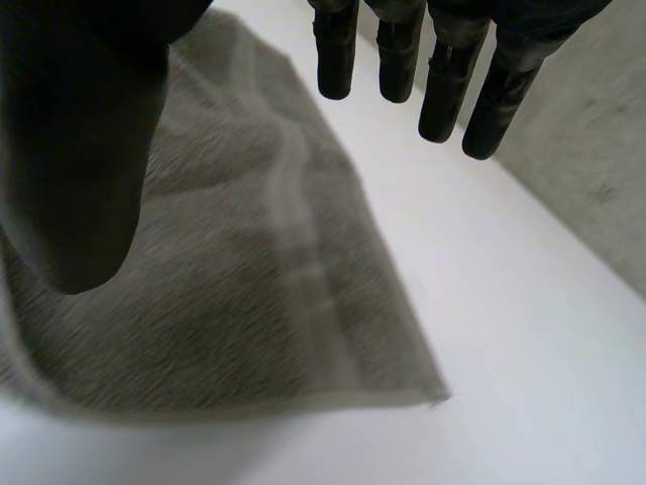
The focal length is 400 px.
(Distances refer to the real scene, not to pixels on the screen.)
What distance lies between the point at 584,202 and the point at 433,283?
1.264 feet

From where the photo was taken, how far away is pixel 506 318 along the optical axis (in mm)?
411

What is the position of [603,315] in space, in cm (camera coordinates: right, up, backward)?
(36.1, -9.7, -50.1)

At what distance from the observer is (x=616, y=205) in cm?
58.9

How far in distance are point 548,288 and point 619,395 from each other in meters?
0.129

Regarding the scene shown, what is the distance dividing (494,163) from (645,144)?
0.200 metres

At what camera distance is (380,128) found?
0.531 meters

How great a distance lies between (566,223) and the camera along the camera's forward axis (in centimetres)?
63.6

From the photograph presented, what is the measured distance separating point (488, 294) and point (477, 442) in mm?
159

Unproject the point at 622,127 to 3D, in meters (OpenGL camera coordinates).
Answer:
(0.437, 0.160, -0.568)

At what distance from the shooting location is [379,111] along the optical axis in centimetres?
56.5

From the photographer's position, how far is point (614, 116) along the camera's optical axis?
57.1 centimetres

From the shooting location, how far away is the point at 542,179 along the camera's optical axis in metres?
0.649

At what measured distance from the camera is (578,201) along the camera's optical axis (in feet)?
2.034

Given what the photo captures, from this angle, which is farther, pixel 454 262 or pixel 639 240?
pixel 639 240

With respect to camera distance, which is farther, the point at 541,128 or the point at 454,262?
the point at 541,128

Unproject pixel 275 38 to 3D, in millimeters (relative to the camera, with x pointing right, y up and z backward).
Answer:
(-62, 280, -553)

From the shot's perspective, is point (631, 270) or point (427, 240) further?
point (631, 270)

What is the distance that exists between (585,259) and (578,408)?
0.935ft

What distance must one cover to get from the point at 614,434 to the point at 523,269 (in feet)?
0.614

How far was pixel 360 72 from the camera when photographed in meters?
0.637
